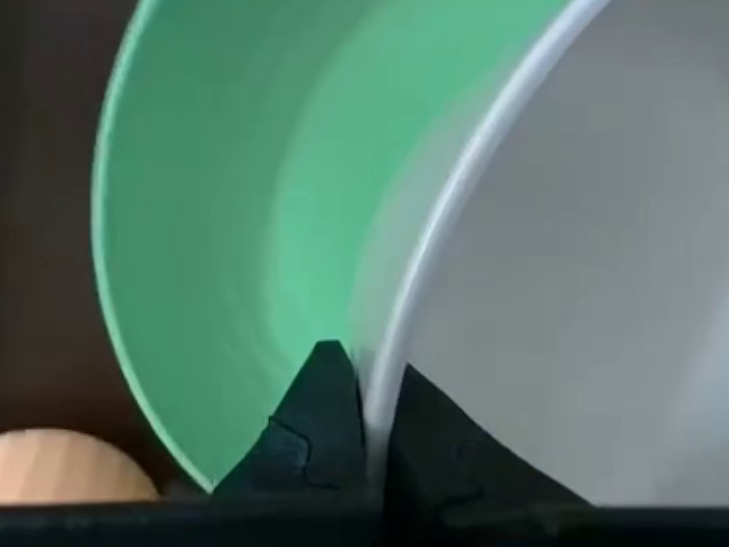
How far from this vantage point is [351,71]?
0.624 ft

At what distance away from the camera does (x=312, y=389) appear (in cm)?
8.6

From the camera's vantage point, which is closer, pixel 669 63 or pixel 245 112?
pixel 669 63

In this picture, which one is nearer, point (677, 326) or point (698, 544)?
point (698, 544)

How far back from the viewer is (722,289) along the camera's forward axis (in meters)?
0.174

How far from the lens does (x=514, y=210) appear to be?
15.3 centimetres

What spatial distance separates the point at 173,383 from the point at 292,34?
10.5cm

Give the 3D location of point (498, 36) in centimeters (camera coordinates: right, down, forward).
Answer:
(4.0, -7.2, 19.6)

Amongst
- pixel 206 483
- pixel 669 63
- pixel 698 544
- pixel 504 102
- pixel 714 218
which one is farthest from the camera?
pixel 206 483

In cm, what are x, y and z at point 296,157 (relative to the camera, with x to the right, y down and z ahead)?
(-2.1, -3.6, 19.5)

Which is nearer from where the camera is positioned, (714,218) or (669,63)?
(669,63)

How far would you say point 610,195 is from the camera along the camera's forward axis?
0.159 metres

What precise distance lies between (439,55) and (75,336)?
0.147 m

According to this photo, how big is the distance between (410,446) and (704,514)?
3.8 centimetres

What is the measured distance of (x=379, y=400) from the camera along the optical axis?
82 millimetres

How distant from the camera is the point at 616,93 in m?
0.145

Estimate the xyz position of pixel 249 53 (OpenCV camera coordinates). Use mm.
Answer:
(-32, -60, 172)

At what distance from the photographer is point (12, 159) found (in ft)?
0.588

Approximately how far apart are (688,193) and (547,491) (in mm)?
123

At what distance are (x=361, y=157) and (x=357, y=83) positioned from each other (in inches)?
0.89

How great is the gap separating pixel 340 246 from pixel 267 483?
148 millimetres

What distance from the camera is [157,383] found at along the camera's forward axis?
177mm

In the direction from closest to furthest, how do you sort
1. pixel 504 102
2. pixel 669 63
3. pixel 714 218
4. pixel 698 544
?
pixel 698 544, pixel 504 102, pixel 669 63, pixel 714 218
